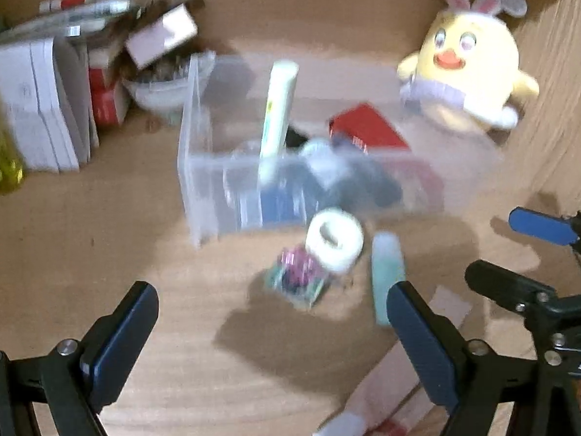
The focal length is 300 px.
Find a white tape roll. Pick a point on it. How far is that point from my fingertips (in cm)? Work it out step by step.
Where the fingertips would meet: at (272, 280), depth ≈ 13.1 cm
White tape roll: at (334, 237), depth ≈ 20.5 cm
Ahead = object depth - fingertip depth = 20.5 - 13.1 = 7.4 cm
Right of the fingertips ≈ 4.3 cm
Down from the fingertips ≈ -1.0 cm
Distance = √(ahead² + right² + down²) = √(7.4² + 4.3² + (-1.0)²) = 8.6 cm
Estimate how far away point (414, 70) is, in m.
0.382
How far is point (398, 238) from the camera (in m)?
0.229
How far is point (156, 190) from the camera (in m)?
0.241
